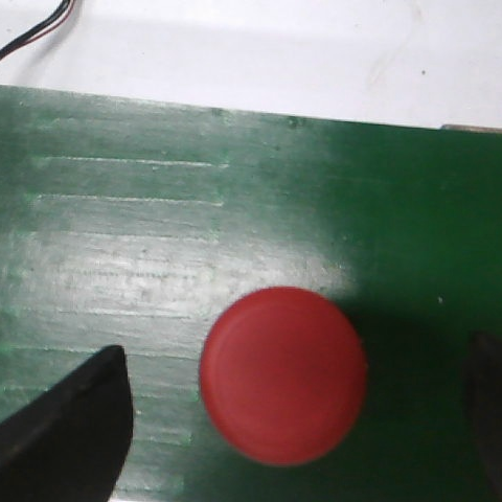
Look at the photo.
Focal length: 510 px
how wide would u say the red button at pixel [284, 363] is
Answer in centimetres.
Close to 3.8 centimetres.
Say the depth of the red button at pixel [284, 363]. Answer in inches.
I'd estimate 4.4 inches.
